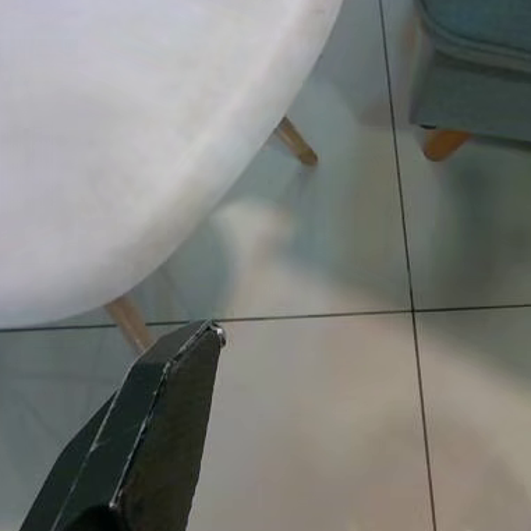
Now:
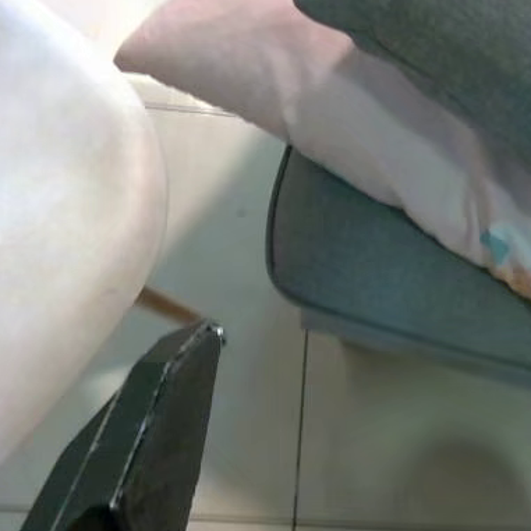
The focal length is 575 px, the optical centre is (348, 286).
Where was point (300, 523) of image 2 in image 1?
[417, 309]
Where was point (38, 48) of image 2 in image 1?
out of view
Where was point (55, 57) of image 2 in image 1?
out of view
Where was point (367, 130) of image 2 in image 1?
out of view
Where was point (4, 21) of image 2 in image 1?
out of view
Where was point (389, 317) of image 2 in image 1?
out of view
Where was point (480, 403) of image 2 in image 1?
out of view
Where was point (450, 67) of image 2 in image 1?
out of view
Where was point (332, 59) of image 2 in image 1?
out of view
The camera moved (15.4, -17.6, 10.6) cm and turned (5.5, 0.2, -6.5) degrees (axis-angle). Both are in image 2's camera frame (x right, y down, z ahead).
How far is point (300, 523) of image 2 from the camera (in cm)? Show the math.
Same point in image 1: (417, 309)
Lens distortion: small
Corrected for the turn = (417, 309) rotated by (-5.5, -0.2, 6.5) degrees = (409, 372)
Parallax in y = 372 − 523 = -151 px
Pixels from centre = 372 − 286 = 86 px
Depth = (focal length × move down − pixels from centre × move ahead) / parallax = (575 × (-17.6) − 86 × 10.6) / (-151) = (-10120 − 911.6) / (-151) = -11031.6 / (-151) = 73.1 cm
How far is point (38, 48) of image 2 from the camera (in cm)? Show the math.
Same point in image 1: out of view, so can't triangulate
Depth by eye ≈ 41.9 cm
